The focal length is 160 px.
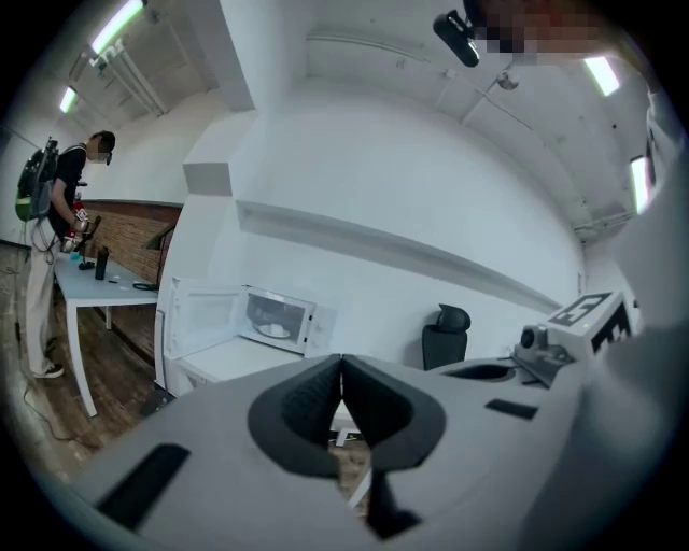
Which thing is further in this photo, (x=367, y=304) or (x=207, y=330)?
(x=367, y=304)

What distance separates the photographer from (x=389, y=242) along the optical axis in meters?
1.06

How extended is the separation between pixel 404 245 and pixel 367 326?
1.917 ft

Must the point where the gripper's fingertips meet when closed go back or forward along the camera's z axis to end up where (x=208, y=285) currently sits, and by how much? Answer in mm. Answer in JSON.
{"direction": "forward", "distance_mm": 326}

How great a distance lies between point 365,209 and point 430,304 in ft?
2.56

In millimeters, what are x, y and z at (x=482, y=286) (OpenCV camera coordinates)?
(1167, 105, 1131)

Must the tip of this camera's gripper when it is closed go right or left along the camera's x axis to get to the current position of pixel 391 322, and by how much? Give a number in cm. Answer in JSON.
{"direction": "right", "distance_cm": 29.9}

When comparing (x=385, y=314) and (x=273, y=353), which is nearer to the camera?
(x=273, y=353)

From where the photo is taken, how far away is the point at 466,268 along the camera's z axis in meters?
1.11

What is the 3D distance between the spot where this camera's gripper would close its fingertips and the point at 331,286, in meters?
0.90

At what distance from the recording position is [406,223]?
0.93 meters

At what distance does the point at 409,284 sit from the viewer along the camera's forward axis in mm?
1062

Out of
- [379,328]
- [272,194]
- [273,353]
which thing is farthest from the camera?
[379,328]

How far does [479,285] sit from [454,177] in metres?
0.91

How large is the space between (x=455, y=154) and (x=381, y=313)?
1499 mm

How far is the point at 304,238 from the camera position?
102.3cm

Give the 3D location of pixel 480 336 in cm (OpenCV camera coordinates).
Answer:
(114.7, 52.4, 108.7)

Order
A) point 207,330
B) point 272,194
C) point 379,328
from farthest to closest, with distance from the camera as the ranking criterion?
point 379,328, point 272,194, point 207,330

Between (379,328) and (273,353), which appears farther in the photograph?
(379,328)

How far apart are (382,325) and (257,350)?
2.429 feet

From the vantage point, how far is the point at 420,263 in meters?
1.09

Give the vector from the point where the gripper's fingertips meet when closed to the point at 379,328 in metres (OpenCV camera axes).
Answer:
(0.217, 0.301, 0.902)

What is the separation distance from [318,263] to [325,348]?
0.53 meters

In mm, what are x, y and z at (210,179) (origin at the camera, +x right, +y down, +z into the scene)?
(-820, -583, 739)

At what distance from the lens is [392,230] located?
0.92m

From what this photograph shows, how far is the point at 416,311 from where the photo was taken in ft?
3.44

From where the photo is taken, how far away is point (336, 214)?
893 mm
